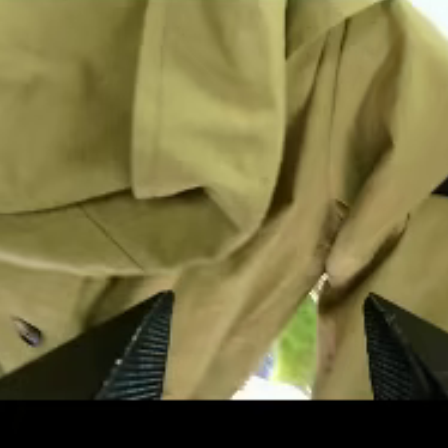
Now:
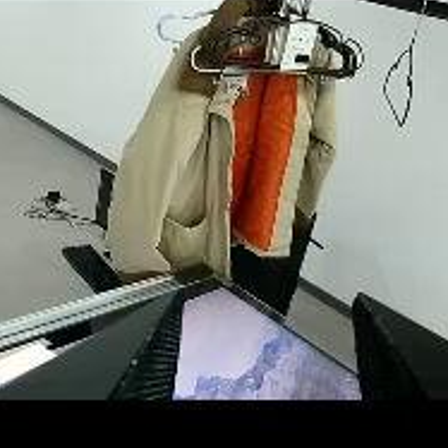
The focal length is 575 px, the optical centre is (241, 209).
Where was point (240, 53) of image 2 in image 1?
out of view
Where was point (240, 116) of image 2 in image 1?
out of view
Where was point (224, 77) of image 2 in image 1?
out of view
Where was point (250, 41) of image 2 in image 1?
out of view
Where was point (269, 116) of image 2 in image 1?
out of view
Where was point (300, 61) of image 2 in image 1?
out of view
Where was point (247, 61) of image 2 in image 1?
out of view
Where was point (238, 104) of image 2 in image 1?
out of view
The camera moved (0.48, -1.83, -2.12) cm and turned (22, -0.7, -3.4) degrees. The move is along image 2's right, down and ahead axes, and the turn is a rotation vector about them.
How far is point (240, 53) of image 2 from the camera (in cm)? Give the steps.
Same point in image 1: out of view, so can't triangulate
Depth ≈ 125.0 cm
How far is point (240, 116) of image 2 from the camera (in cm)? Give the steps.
Same point in image 1: out of view, so can't triangulate
Depth ≈ 132.8 cm
